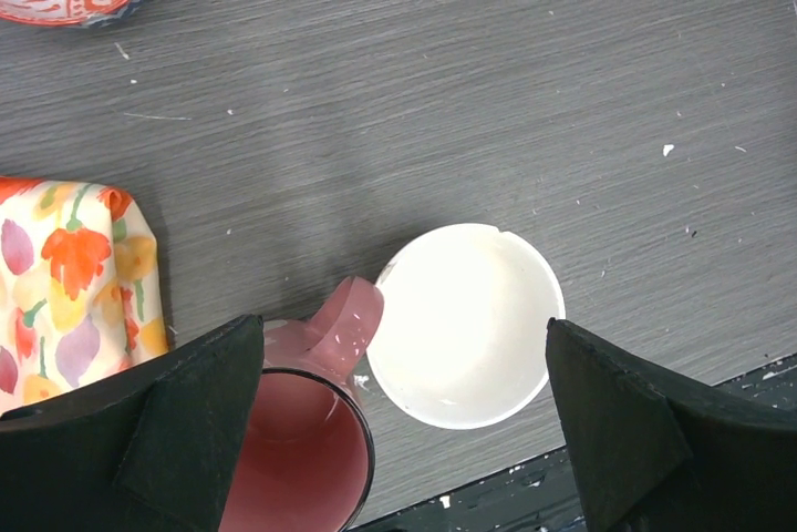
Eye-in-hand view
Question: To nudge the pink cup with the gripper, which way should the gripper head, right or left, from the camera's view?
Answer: left

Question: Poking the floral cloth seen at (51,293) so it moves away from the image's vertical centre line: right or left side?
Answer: right

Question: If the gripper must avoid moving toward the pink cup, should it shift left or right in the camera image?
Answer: right

